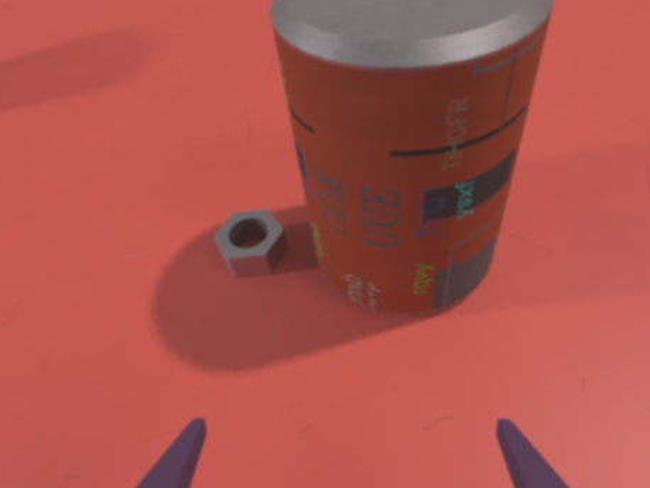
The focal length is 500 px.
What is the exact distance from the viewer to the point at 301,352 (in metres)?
0.19

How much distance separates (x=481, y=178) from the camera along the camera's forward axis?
5.59 inches

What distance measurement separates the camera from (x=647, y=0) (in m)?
0.32

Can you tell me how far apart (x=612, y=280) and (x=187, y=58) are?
284 mm

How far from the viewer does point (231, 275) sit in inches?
8.43

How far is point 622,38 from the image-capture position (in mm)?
298

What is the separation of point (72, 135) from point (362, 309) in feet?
0.68

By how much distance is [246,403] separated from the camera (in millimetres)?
177

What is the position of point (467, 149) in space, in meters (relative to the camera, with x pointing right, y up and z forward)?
(0.037, 0.025, 0.130)

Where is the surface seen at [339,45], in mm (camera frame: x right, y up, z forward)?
(3, 45, 115)

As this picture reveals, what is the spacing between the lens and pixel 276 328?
0.639 ft

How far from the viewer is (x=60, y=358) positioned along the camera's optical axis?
19.7 centimetres
